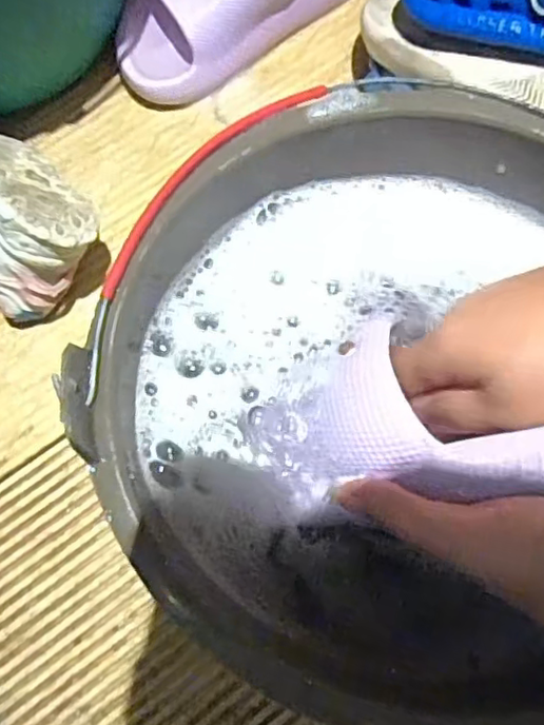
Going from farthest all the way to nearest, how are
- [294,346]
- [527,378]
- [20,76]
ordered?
[20,76] > [294,346] > [527,378]

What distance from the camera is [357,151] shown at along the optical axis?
33.3 centimetres

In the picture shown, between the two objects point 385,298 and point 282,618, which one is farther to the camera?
point 385,298

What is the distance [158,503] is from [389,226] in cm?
18.0

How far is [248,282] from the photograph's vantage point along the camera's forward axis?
0.33 m

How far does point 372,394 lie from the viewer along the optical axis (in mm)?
297

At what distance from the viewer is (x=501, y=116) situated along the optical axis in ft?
1.05

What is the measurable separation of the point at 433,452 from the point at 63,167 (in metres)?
0.36

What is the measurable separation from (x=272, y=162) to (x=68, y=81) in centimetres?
27.9

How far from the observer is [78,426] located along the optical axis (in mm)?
251

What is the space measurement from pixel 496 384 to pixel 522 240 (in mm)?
115

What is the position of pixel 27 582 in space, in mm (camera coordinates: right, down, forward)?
(-151, 136, 404)

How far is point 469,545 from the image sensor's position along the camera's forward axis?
0.813ft

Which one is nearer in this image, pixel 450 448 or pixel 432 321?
pixel 450 448

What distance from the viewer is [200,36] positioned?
0.50 m

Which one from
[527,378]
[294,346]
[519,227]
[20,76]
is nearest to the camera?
[527,378]

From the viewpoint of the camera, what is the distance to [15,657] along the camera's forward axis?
0.39 m

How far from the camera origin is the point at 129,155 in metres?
0.51

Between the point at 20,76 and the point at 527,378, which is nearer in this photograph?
the point at 527,378

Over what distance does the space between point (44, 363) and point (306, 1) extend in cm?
35.0

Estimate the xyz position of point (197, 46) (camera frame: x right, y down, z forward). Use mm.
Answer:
(-55, -233, 500)

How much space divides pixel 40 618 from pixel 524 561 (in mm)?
292

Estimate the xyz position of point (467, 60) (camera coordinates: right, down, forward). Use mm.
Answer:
(121, -187, 429)
